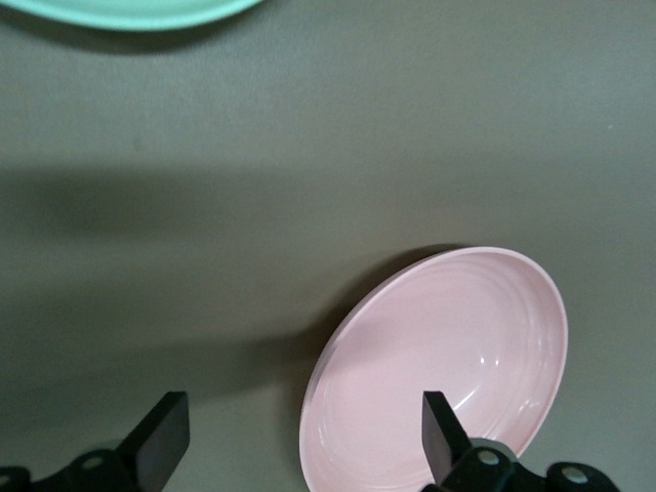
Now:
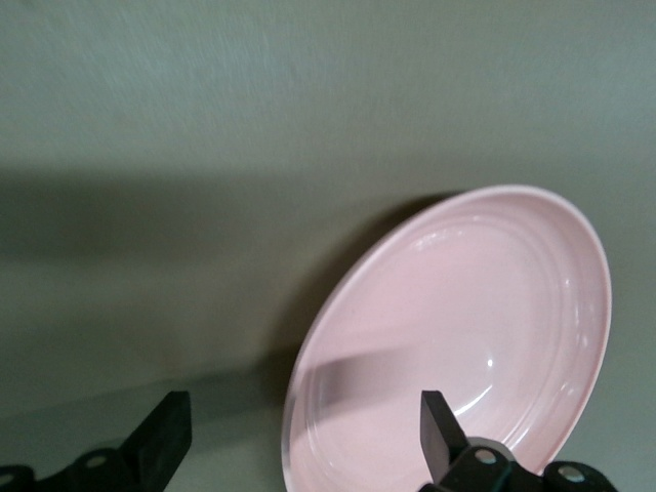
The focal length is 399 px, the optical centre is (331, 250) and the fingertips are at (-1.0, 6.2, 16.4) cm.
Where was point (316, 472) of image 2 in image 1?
[324, 458]
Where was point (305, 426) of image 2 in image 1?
[317, 423]
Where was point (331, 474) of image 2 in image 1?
[335, 460]
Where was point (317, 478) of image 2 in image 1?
[325, 463]
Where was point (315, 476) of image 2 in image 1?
[323, 461]
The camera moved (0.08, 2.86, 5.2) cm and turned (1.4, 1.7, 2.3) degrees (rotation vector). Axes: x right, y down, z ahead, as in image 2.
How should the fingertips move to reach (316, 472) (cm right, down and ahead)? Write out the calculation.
Match in image 1: (324, 458)
Lens distortion: small
Corrected for the turn = (324, 458) rotated by (-1.4, -1.7, -2.3) degrees = (321, 471)
Disparity in x = 321 - 316 = 5 px, too small to triangulate
Depth by eye ≈ 18.0 cm
Right of the camera = (x - centre x) · depth / focal length = (316 - 331) · 18.0 / 399 = -0.7 cm
Down from the camera = (y - centre y) · depth / focal length = (472 - 250) · 18.0 / 399 = 10.0 cm
Offset = (right, down, depth) - fingertips = (-0.7, 10.0, 18.0) - (-1.0, 6.2, 16.4) = (0.3, 3.8, 1.6) cm
Would the fingertips close on that exact spot? no
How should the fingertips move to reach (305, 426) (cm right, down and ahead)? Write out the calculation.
Match in image 1: (317, 423)
Lens distortion: small
Corrected for the turn = (317, 423) rotated by (-1.4, -1.7, -2.3) degrees = (312, 436)
Disparity in y = 436 - 426 = 10 px
Pixels from centre = 436 - 250 = 186 px
Depth = (focal length · move down - pixels from centre · move ahead) / disparity = (399 · 2.86 - 186 · 5.2) / 10 = (1141.14 - 967.2) / 10 = 173.94 / 10 = 17.4 cm
Right of the camera = (x - centre x) · depth / focal length = (305 - 331) · 17.4 / 399 = -1.1 cm
Down from the camera = (y - centre y) · depth / focal length = (426 - 250) · 17.4 / 399 = 7.7 cm
Offset = (right, down, depth) - fingertips = (-1.1, 7.7, 17.4) - (-1.0, 6.2, 16.4) = (-0.1, 1.5, 1.0) cm
Would the fingertips close on that exact spot? maybe
